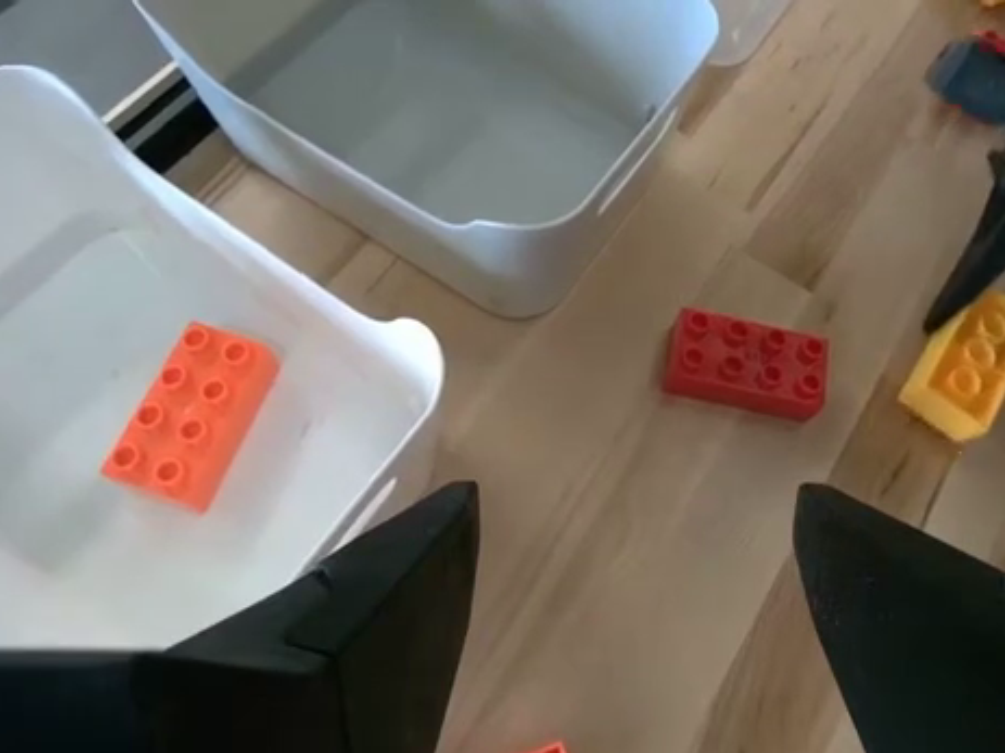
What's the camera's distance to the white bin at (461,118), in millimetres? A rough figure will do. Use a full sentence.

From the lens, the white bin at (461,118) is about 329 millimetres away.

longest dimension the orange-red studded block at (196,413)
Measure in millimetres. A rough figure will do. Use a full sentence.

In real life, the orange-red studded block at (196,413) is about 62 millimetres long.

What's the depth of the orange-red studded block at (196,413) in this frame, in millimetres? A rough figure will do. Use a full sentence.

From the viewpoint of this photo, the orange-red studded block at (196,413) is 248 millimetres away.

